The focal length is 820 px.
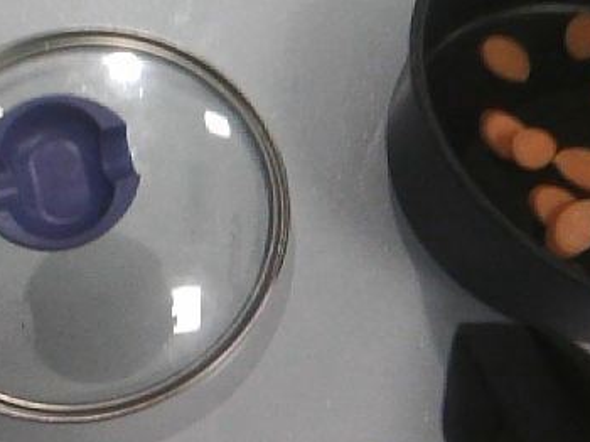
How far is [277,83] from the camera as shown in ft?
1.202

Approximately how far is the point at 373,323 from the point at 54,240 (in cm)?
13.1

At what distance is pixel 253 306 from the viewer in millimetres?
331

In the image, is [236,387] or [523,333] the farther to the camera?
[236,387]

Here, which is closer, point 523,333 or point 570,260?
point 523,333

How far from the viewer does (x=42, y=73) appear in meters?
0.359

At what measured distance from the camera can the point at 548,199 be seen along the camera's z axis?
34.8 cm

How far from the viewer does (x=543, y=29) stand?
381 mm

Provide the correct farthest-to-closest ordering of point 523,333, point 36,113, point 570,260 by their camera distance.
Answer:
1. point 570,260
2. point 36,113
3. point 523,333

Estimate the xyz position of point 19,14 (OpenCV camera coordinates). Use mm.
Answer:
(-127, -95, 368)

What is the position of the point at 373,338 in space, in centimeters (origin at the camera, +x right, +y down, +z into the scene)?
(3.0, 4.6, 33.3)

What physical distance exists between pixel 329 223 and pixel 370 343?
0.051 meters

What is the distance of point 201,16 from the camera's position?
0.375 meters

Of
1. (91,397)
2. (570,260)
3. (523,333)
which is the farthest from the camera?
(570,260)

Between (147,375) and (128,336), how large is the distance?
0.017 metres

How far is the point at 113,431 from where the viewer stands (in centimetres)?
31.3

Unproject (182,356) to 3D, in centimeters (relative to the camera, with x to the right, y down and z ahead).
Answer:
(-4.4, 5.3, 32.5)

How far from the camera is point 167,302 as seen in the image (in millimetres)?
331

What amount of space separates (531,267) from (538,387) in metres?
0.182

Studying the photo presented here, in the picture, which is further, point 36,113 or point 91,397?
point 91,397

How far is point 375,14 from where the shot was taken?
381mm

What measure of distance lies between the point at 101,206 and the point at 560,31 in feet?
0.732

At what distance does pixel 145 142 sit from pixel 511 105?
15.9 centimetres
